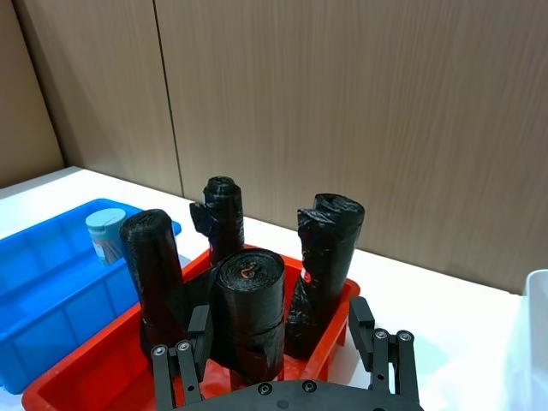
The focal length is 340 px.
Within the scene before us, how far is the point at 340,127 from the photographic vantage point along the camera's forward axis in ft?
1.509

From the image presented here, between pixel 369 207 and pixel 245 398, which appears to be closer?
pixel 245 398

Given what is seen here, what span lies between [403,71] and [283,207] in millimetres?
273

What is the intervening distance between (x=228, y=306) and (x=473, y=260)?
1.224ft

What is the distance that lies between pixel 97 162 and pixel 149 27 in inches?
14.86

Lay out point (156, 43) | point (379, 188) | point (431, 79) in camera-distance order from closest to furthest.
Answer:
point (431, 79) → point (379, 188) → point (156, 43)

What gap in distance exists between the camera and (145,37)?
22.56 inches

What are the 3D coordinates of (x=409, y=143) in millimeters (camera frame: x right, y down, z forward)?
(172, -78, 422)

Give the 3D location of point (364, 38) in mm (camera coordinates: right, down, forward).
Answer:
(109, -200, 400)

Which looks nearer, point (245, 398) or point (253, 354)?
point (245, 398)

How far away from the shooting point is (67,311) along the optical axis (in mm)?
333

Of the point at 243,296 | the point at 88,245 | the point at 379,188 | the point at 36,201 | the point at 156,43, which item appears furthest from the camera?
the point at 36,201

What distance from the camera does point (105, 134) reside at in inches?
29.23

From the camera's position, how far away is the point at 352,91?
0.432 meters

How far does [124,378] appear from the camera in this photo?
1.029 feet

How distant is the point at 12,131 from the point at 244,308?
833 mm

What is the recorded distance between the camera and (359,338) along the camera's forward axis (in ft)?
0.468

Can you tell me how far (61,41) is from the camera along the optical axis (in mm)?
691

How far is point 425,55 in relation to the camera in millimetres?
375

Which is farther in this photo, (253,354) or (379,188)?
(379,188)

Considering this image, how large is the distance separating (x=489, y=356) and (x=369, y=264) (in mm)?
182

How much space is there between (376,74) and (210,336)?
372mm

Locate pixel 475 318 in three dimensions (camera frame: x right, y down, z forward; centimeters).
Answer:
(23.8, 13.3, 39.2)
